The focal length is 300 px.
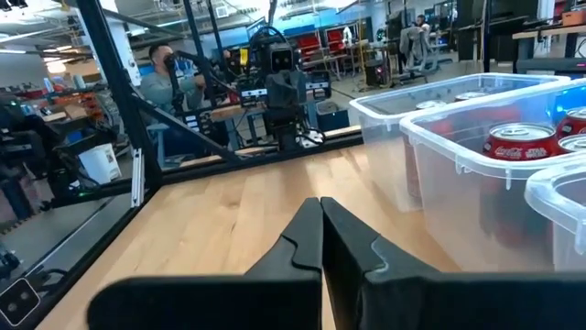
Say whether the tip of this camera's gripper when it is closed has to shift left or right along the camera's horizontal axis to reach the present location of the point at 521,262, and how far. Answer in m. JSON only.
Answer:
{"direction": "right", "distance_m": 0.168}

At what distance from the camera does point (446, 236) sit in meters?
0.34

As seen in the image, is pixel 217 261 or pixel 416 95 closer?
pixel 217 261

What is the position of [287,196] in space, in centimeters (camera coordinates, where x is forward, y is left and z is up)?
(59.5, 0.7, -6.3)

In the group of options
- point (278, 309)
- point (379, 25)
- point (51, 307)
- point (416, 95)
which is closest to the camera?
point (278, 309)

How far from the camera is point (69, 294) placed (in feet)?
1.43

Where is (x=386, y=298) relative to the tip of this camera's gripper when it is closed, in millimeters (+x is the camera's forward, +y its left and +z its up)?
(-56, -7, -6)

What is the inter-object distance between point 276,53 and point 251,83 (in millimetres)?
74

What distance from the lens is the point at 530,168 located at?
0.660 ft

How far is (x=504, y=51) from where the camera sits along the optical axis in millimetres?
3110

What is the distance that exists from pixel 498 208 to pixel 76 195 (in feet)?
3.04

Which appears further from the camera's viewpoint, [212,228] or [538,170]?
[212,228]

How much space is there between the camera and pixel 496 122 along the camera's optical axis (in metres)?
0.38

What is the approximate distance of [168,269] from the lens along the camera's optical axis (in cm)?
44.1

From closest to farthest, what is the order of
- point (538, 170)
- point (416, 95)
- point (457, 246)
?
1. point (538, 170)
2. point (457, 246)
3. point (416, 95)

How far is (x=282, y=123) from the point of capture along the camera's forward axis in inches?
29.32

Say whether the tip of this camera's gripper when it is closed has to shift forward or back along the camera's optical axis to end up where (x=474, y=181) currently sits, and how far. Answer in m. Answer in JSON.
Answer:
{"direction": "forward", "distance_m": 0.145}

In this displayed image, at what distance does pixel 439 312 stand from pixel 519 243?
0.813 feet

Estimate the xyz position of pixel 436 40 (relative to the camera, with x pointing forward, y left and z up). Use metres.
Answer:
(4.272, -2.090, 1.788)

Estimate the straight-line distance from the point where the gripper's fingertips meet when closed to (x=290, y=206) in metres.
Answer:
0.45

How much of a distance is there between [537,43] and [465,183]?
3493 millimetres

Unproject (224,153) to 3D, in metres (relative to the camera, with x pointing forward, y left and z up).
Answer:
(0.798, 0.179, 0.030)

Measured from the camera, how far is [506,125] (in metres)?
0.35

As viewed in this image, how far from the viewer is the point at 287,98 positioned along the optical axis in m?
0.56

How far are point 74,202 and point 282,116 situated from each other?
0.60 meters

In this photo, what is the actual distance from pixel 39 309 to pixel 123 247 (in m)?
0.15

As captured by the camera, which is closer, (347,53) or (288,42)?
(288,42)
